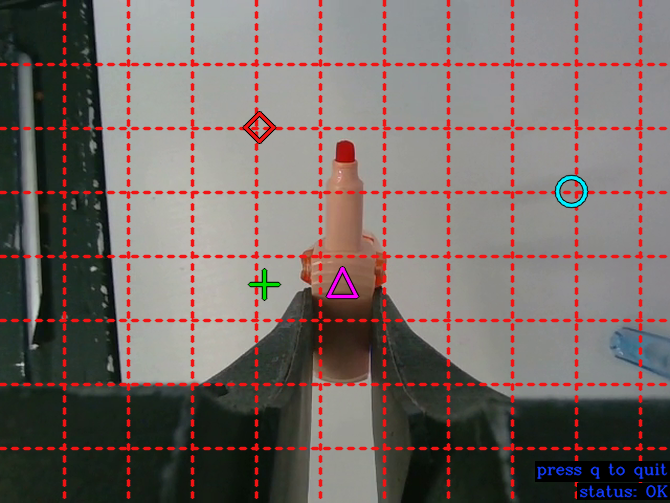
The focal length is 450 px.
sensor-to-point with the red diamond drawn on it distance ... 13.1 in
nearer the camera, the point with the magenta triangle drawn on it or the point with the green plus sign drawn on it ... the point with the magenta triangle drawn on it
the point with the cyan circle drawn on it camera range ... 11.8 in
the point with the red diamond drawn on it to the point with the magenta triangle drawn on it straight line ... 9.2 in
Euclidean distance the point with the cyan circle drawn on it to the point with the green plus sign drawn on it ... 8.6 in
